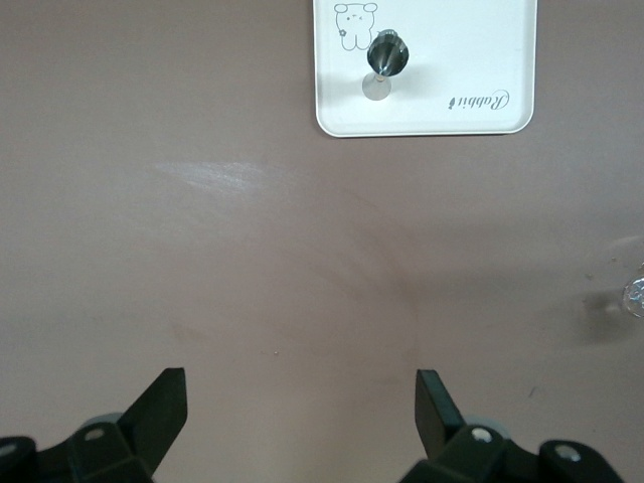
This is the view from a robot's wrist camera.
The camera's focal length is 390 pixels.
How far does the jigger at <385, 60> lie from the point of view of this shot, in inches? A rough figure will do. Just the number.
17
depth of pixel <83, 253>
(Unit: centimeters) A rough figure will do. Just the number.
58
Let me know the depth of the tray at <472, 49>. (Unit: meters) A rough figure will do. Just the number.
0.55
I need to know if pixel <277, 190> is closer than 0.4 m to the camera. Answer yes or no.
no
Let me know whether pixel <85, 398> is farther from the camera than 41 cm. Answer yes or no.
yes
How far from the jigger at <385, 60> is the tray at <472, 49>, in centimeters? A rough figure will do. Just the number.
19
